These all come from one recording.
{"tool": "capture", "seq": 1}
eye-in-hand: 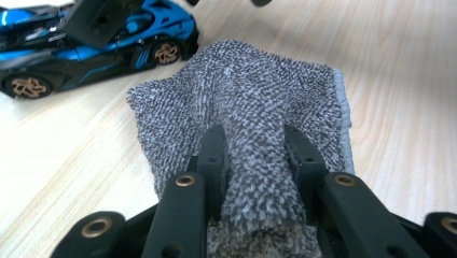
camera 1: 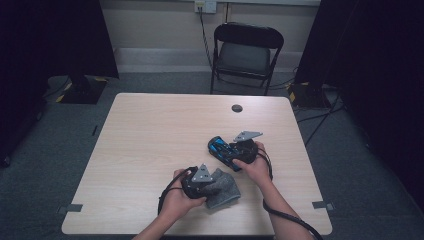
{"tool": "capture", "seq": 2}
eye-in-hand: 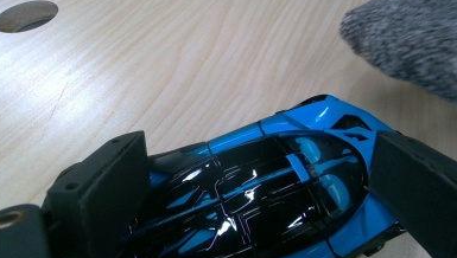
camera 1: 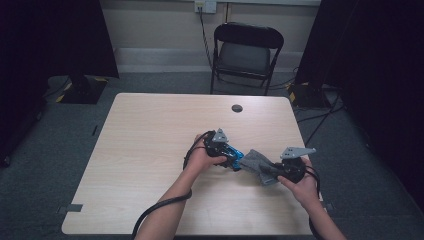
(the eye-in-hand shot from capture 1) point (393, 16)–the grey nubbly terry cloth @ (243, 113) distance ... 10.1 inches
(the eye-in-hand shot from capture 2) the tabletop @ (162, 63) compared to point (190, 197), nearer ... Point (190, 197)
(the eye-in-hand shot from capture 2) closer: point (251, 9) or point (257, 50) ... Point (257, 50)
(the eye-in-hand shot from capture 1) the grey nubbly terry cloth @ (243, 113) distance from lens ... 3.1 inches
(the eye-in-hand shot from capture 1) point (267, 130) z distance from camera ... 2.9 inches
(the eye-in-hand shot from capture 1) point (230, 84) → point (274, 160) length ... 1.5 inches
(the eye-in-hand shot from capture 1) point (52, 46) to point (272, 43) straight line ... 6.5 inches
